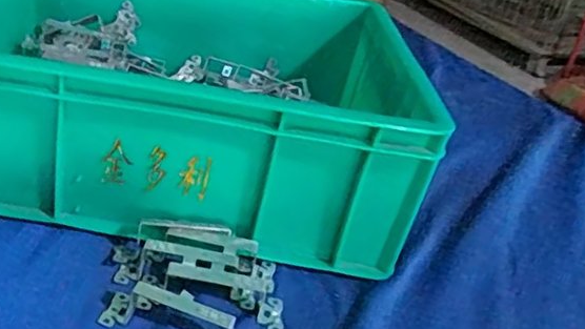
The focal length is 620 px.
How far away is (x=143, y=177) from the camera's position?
1.544ft

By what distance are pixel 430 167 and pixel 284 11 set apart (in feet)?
0.961

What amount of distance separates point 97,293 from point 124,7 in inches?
13.86

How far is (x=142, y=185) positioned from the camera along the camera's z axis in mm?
475

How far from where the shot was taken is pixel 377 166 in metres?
0.477

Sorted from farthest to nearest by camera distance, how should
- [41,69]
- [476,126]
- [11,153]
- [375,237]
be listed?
[476,126], [375,237], [11,153], [41,69]

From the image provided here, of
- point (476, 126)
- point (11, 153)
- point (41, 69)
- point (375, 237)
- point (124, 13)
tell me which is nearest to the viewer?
point (41, 69)

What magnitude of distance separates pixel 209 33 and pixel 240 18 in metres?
0.039

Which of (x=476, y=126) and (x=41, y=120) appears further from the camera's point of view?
(x=476, y=126)

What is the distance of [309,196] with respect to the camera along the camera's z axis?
50.0 cm

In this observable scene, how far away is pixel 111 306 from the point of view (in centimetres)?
42.8

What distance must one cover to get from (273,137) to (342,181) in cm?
6.8

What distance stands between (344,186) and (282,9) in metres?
0.271

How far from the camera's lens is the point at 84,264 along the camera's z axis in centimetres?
45.6

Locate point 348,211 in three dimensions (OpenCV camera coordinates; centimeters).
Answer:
(4.1, 3.6, 50.4)

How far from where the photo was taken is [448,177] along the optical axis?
72.8 centimetres

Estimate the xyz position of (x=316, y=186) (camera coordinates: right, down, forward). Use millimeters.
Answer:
(16, 16, 495)

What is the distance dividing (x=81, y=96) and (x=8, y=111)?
0.061 metres

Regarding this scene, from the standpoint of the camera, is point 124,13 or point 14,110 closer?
point 14,110

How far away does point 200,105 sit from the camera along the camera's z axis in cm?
43.2

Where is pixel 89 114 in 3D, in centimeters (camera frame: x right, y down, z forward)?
(-14.8, -3.6, 43.2)

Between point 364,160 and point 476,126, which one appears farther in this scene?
point 476,126

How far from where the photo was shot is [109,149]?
0.455 metres
